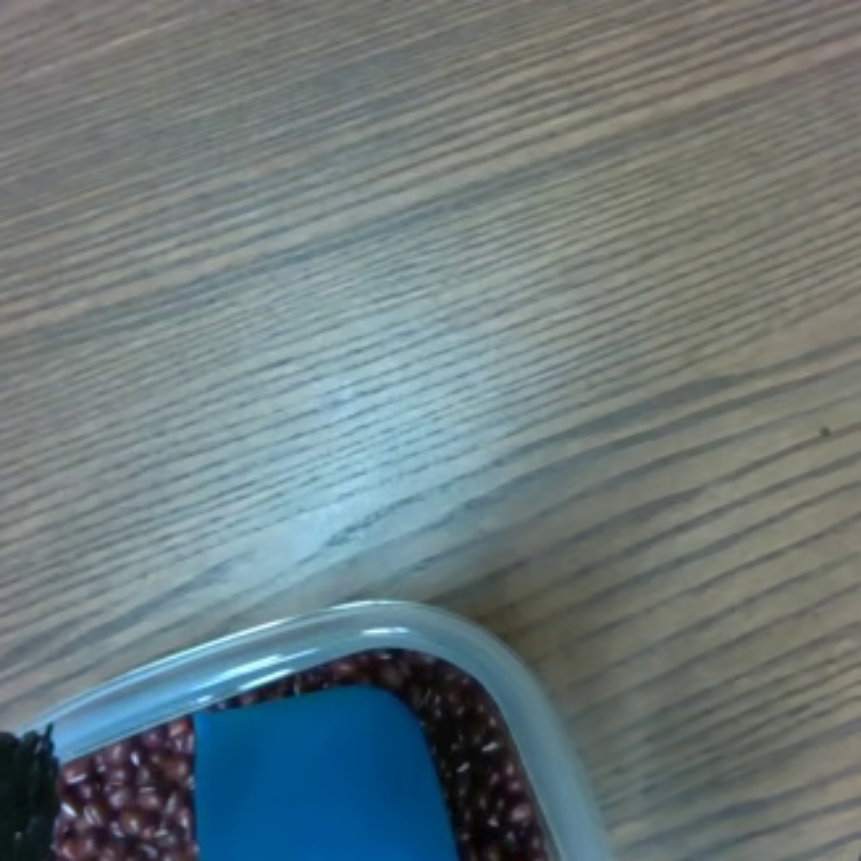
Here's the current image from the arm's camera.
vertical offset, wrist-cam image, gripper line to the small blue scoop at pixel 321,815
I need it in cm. down by 6.0 centimetres
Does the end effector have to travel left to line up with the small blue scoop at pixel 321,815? yes
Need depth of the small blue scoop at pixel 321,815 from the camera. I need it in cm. 16.6 centimetres
